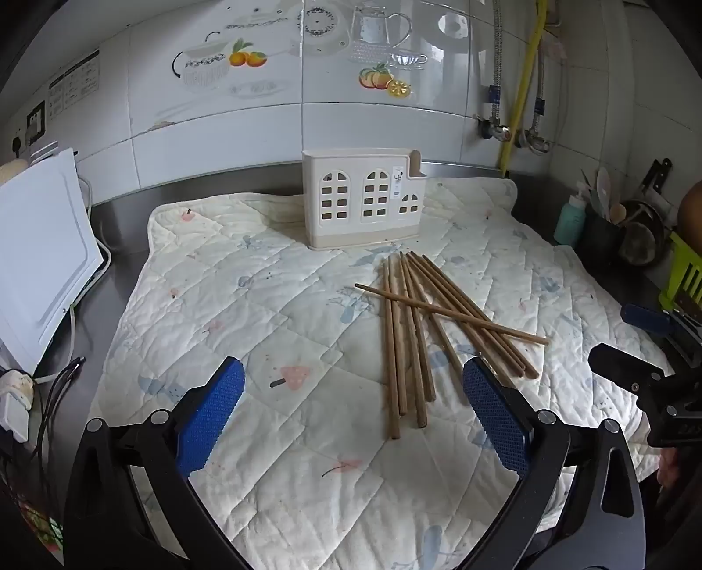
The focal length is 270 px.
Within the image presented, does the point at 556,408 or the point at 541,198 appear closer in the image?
the point at 556,408

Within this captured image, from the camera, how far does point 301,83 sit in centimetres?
35.5

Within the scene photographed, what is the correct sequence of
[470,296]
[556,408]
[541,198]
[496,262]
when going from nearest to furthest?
[556,408], [470,296], [496,262], [541,198]

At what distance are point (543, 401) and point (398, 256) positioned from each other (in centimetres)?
27.4

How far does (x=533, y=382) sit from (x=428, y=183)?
0.399 m

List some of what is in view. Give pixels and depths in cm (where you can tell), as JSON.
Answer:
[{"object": "quilted cloth", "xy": [263, 307], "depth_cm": 29.2}, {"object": "teal bottle", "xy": [568, 219], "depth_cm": 45.7}, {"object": "white board", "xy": [40, 259]}, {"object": "steel counter", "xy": [119, 228]}, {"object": "cream house-shaped utensil holder", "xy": [364, 197], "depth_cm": 37.1}]

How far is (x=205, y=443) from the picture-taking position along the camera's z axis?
69 millimetres

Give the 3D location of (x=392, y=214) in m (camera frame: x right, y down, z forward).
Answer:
(0.059, -0.106, 0.403)

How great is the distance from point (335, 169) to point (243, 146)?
19.8 centimetres

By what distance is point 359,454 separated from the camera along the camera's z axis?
16.8cm

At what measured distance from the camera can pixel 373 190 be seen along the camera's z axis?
368mm

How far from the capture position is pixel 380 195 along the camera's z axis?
37.6 centimetres

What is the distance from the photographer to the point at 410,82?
38.9cm

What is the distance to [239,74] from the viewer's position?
0.316 m

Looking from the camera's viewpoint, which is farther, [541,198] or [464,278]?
[541,198]

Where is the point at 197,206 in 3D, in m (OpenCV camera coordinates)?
(-0.270, -0.133, 0.399)

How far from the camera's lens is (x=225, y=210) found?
41.7 centimetres

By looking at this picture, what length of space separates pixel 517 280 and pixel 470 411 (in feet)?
0.792
